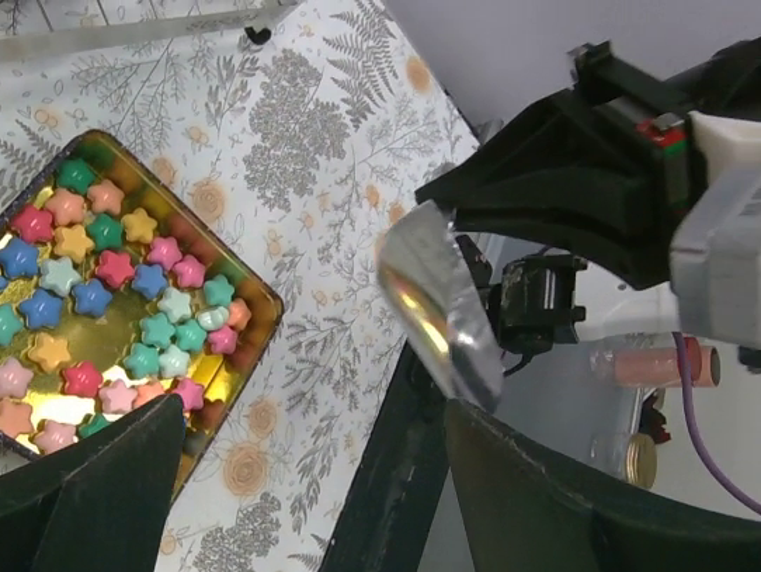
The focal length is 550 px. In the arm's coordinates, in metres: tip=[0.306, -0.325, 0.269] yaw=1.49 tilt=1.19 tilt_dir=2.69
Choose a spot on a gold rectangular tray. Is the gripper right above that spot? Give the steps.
Gold rectangular tray: pixel (101, 340)
Where the gripper would land: (52, 423)
Gap right in the picture ≈ 0.027 m
Gap up in the picture ≈ 0.052 m
Picture right, in the arm's axes = (cos(yaw), sin(yaw)) = (cos(1.49), sin(1.49)) = (0.081, 0.997)
Picture up, in the arm's axes = (-sin(yaw), cos(yaw)) = (-0.997, 0.081)
Move = gap right * picture right + gap up * picture up = 0.027 * (0.081, 0.997) + 0.052 * (-0.997, 0.081) = (-0.050, 0.031) m
Target = tip + move = (0.306, -0.325) + (-0.050, 0.031) = (0.256, -0.294) m
Length of the move = sqrt((-0.050)^2 + 0.031^2) = 0.059 m
Lined up (within 0.02 m)? 0.059 >= 0.02, so no
